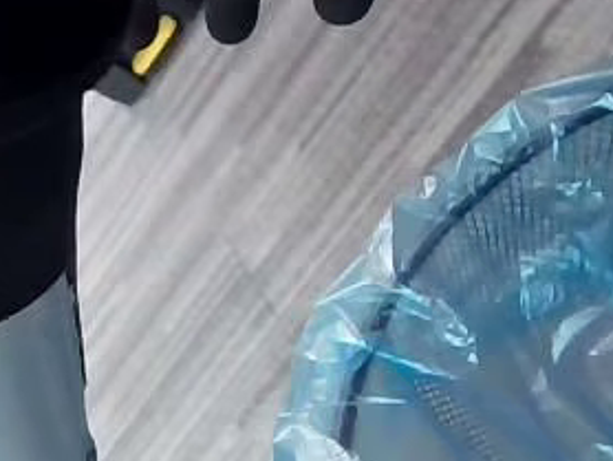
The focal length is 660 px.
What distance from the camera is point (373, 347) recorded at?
0.179m

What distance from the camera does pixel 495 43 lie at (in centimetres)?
65.3

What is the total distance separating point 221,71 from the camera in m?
1.014

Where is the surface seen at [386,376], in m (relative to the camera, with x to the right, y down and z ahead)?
(0.019, 0.036, 0.179)

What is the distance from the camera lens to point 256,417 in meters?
0.675

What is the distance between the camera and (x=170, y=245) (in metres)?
0.904

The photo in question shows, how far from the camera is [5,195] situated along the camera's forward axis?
0.059 metres

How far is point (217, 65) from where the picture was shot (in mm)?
1037

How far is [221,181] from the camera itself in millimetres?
882

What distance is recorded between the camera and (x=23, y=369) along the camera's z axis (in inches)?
2.90

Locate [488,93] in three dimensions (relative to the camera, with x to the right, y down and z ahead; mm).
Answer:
(155, -122, 630)

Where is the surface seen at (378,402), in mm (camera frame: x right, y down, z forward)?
(16, 42, 178)
